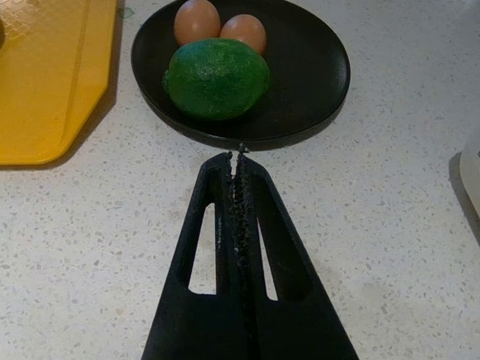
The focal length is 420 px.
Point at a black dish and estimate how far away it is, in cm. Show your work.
Location: (298, 104)
Edge pixels: (131, 63), (349, 74)
Apparent span = √((349 - 131)² + (74 - 63)²) = 218 px
True span ≈ 19.7 cm
Depth = focal length × true span / apparent span = 420 × 19.7 / 218 = 38.0 cm
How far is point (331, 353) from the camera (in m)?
0.07
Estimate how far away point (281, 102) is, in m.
0.37
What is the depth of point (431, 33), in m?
0.45
